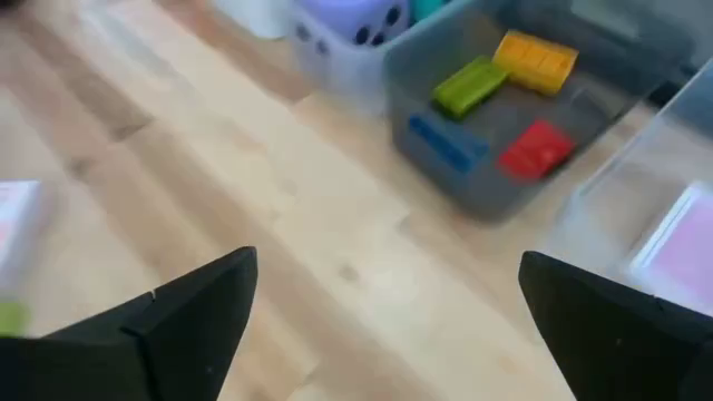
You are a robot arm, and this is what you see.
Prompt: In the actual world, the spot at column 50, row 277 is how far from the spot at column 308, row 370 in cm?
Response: 20.5 cm or so.

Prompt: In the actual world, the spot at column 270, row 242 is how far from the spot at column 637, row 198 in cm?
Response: 29.2 cm or so.

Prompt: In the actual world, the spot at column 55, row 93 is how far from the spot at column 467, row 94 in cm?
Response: 39.7 cm or so.

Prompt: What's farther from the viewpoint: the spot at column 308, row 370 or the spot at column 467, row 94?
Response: My answer is the spot at column 467, row 94.

